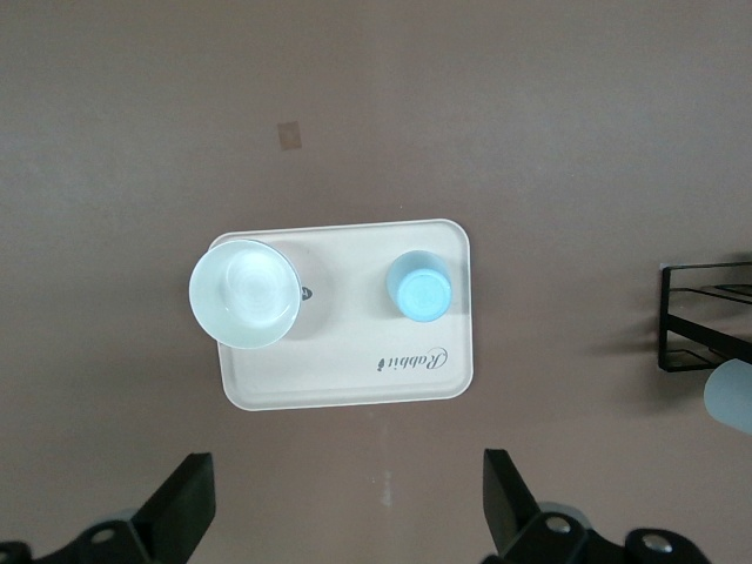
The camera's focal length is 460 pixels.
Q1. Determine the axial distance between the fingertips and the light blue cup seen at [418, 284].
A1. about 30 centimetres

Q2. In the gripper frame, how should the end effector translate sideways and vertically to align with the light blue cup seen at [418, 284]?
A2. 5 centimetres to the right / 4 centimetres up

